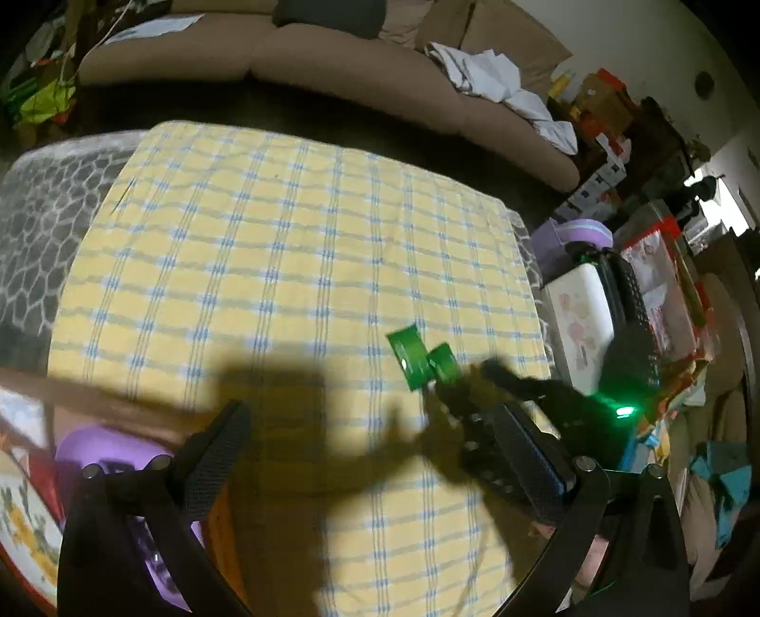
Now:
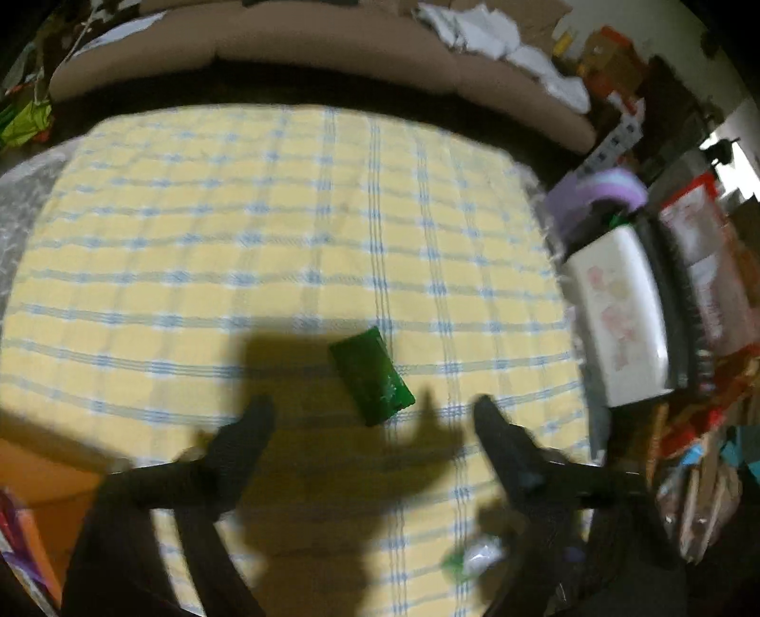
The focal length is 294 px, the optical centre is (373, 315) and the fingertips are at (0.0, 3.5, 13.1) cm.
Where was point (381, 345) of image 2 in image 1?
[419, 337]
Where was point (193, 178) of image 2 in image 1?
[271, 196]
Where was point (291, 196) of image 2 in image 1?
[353, 225]
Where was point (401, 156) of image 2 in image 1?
[426, 200]
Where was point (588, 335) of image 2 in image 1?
[557, 344]
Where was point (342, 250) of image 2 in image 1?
[390, 270]
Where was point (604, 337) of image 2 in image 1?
[569, 345]
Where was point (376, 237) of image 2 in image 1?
[412, 263]
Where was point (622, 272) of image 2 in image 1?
[585, 298]
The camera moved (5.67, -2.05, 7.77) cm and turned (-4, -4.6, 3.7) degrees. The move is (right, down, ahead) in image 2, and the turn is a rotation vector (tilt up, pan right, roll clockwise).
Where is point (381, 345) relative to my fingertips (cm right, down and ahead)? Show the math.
Same point in image 1: (419, 337)
Lens distortion: small
With the camera's turn undone = (419, 337) rotated by (4, 4.6, -3.7) degrees = (444, 313)
Disparity in x = 444 - 381 = 63 px
Pixels from centre = 444 - 373 = 71 px
Depth = (focal length * move right - pixels from centre * move ahead) / disparity = (294 * 5.67 - 71 * 7.77) / 63 = (1666.98 - 551.67) / 63 = 1115.31 / 63 = 17.7 cm
Right of the camera = (x - centre x) * depth / focal length = (381 - 373) * 17.7 / 294 = 0.5 cm
Down from the camera = (y - centre y) * depth / focal length = (345 - 315) * 17.7 / 294 = 1.8 cm
Offset = (right, down, depth) - fingertips = (0.5, 1.8, 17.7) - (0.0, 3.5, 13.1) = (0.5, -1.7, 4.6) cm
Between the fingers? no
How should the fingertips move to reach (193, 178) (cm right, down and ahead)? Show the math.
Same point in image 1: (271, 196)
Lens distortion: too large to triangulate
Estimated depth ≈ 18.4 cm
Right of the camera ≈ -14.4 cm
Down from the camera ≈ -11.0 cm
Offset = (right, down, depth) - fingertips = (-14.4, -11.0, 18.4) - (0.0, 3.5, 13.1) = (-14.4, -14.5, 5.3) cm
Between the fingers? no
